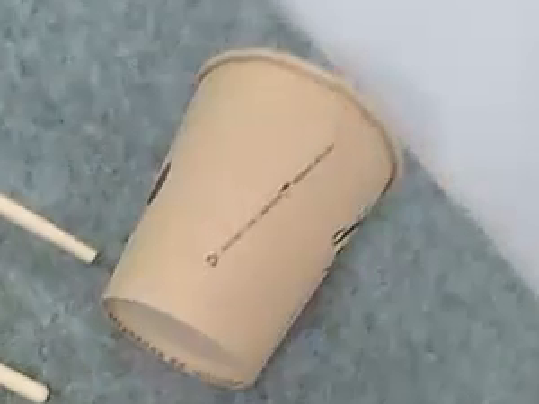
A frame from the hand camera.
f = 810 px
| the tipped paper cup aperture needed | 2.4 in |
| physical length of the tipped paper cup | 4.1 in |
